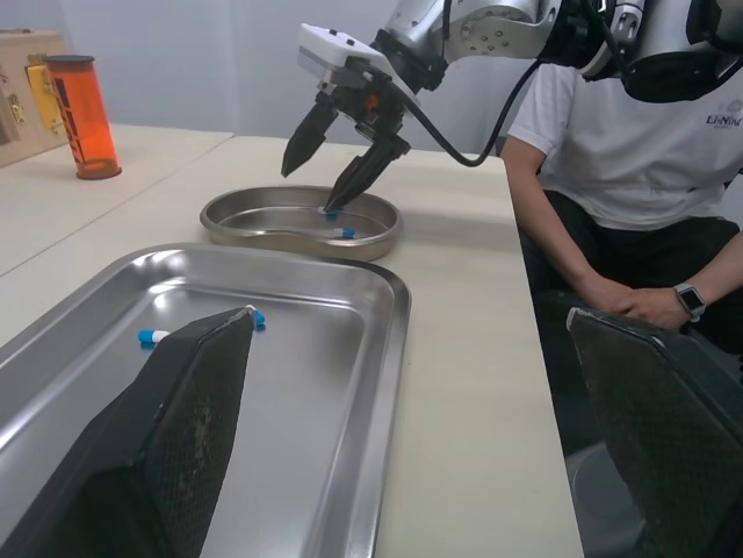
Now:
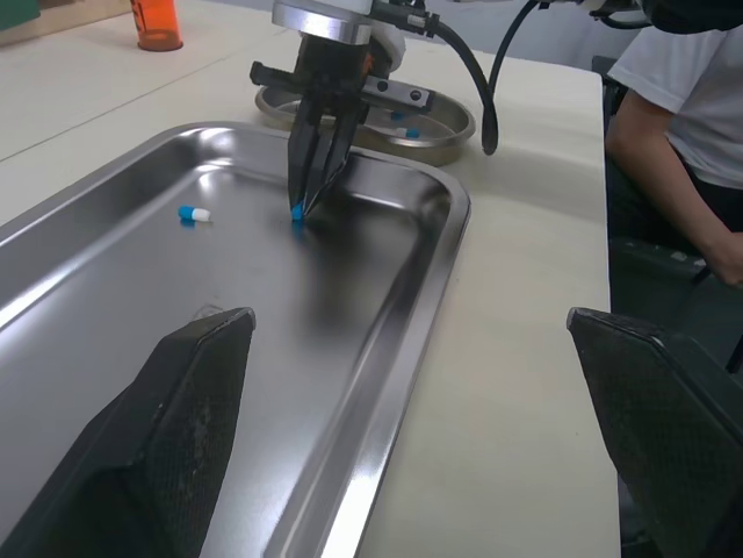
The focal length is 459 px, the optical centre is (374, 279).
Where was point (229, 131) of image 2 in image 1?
[179, 252]
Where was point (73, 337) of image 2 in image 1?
[45, 480]
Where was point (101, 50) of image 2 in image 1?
[40, 184]
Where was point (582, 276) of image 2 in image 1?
[516, 342]
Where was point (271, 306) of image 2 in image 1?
[240, 415]
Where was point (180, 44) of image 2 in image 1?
[119, 170]
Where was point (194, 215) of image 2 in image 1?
[154, 338]
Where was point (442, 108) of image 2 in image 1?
[371, 205]
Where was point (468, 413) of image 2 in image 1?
[437, 488]
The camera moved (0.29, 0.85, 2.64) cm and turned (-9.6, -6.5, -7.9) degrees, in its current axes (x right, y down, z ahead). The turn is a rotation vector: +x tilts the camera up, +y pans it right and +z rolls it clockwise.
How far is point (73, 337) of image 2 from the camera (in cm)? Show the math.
Same point in image 1: (45, 480)
Lens distortion: small
Corrected for the turn = (45, 480) rotated by (9.6, 6.5, 7.9) degrees = (115, 346)
Disparity in x = 115 - 73 = 42 px
Pixels from centre = 115 - 374 = -259 px
Depth = (focal length * move right - pixels from centre * move ahead) / disparity = (459 * 0.29 - (-259) * 2.64) / 42 = (133.11 - (-683.76)) / 42 = 816.87 / 42 = 19.4 cm
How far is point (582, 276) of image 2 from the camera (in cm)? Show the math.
Same point in image 1: (516, 342)
Lens distortion: small
Corrected for the turn = (516, 342) rotated by (9.6, 6.5, 7.9) degrees = (568, 289)
Disparity in x = 568 - 582 = -14 px
Pixels from centre = 568 - 374 = 194 px
Depth = (focal length * move right - pixels from centre * move ahead) / disparity = (459 * 0.29 - 194 * 2.64) / (-14) = (133.11 - 512.16) / (-14) = -379.05 / (-14) = 27.1 cm
